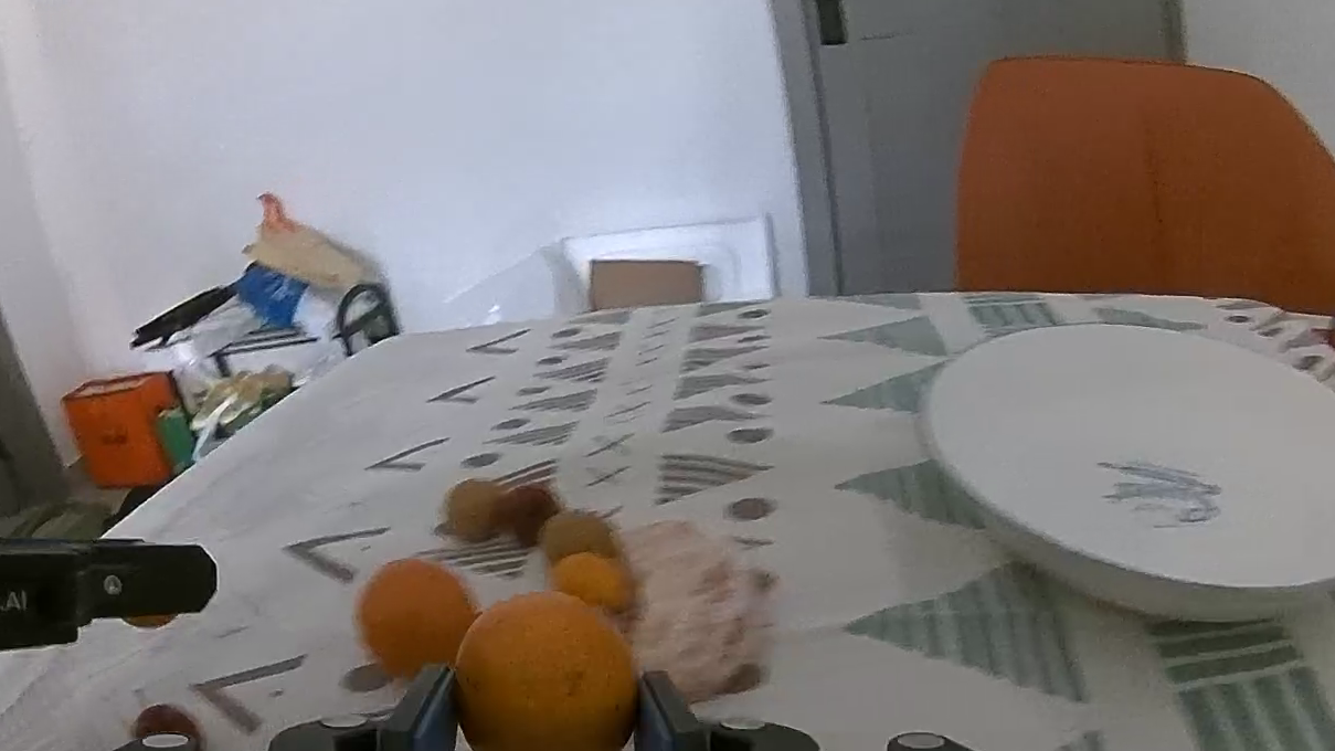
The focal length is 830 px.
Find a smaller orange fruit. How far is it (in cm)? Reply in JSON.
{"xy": [596, 574], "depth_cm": 28.4}
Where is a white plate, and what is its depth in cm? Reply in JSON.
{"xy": [1179, 474], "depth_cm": 27.1}
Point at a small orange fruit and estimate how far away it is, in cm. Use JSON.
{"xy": [548, 678], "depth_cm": 12.7}
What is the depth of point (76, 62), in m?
1.945
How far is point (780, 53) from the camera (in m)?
1.470
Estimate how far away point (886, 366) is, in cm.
41.5
